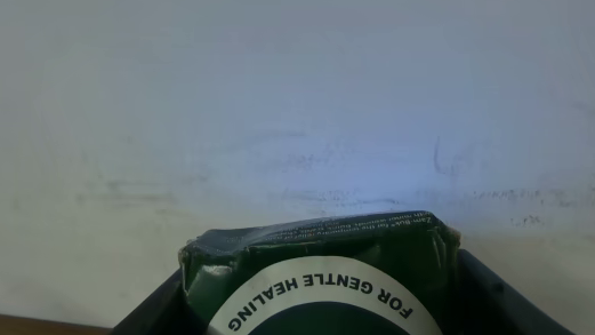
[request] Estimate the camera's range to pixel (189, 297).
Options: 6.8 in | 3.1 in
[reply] 3.1 in
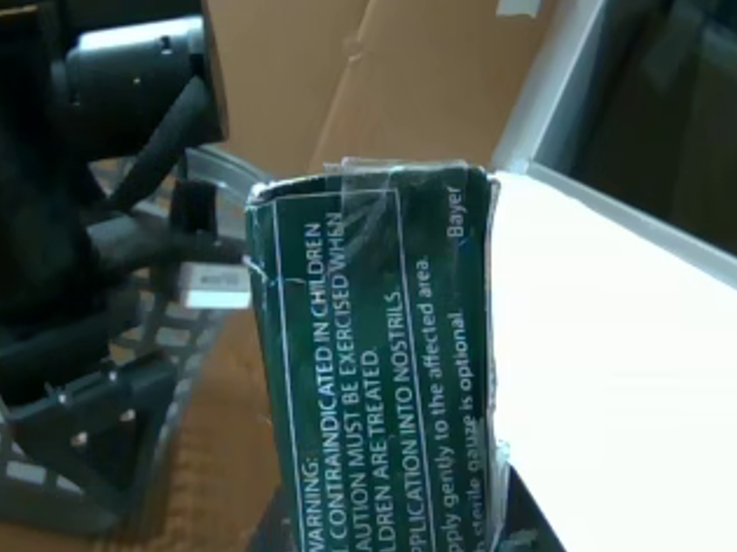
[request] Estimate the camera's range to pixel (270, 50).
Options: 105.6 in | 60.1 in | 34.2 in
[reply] 34.2 in
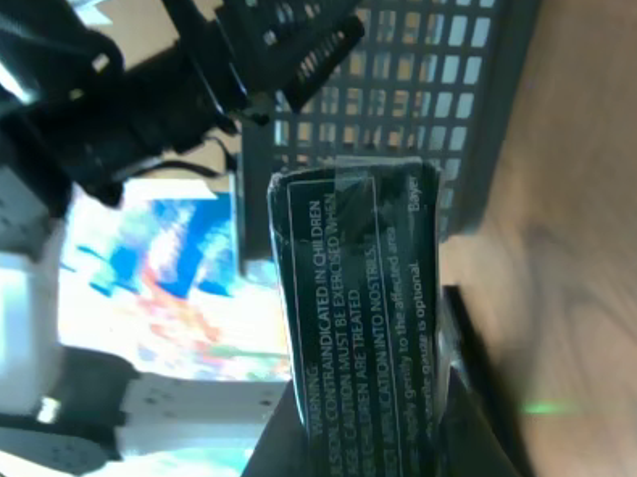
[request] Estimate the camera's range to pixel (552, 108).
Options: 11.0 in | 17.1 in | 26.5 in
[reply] 17.1 in
